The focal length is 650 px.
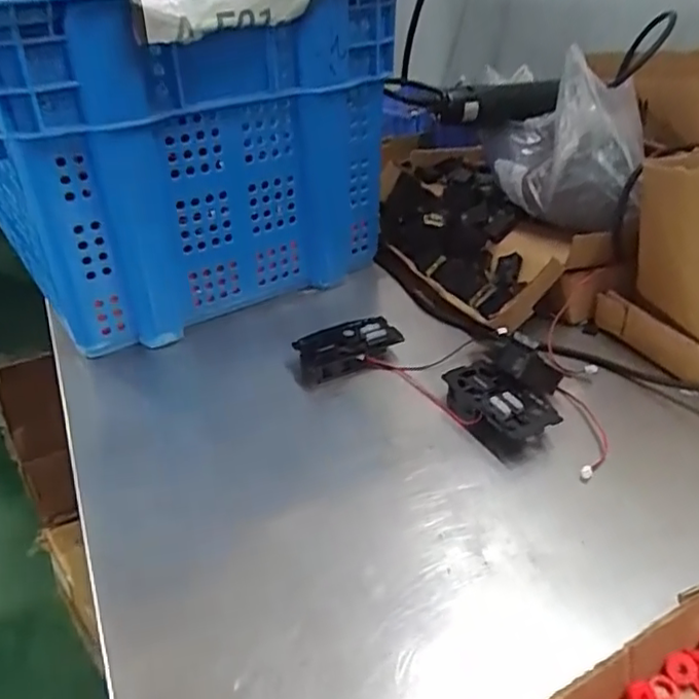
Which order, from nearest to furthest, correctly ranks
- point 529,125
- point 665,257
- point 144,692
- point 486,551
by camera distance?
point 144,692, point 486,551, point 665,257, point 529,125

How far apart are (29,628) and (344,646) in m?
1.254

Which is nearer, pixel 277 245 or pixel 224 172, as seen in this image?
pixel 224 172

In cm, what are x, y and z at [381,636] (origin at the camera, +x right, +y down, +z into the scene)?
(1.9, 16.8, 37.7)

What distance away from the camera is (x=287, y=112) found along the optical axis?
57.2 cm

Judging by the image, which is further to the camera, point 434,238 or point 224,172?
point 434,238

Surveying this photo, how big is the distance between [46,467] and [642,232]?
0.952 m

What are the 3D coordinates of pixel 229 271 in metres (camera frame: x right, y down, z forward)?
(-0.121, -0.078, 0.650)

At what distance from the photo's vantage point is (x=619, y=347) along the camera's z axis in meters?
0.615

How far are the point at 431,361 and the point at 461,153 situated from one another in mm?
315

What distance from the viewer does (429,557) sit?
1.372 feet

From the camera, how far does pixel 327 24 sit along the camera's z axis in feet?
1.596

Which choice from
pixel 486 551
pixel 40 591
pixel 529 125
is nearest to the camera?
pixel 486 551

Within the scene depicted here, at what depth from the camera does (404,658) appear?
0.367m

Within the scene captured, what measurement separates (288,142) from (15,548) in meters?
1.270

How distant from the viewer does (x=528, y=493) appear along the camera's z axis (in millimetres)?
460

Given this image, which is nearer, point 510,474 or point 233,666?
point 233,666

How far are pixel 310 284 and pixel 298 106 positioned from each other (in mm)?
196

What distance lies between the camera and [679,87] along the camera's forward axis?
589 millimetres

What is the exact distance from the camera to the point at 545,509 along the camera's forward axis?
44.9 cm

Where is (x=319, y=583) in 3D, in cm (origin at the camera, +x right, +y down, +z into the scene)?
(-1.9, 14.8, 40.9)

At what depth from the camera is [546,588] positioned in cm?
40.6

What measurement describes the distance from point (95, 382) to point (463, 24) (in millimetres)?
712
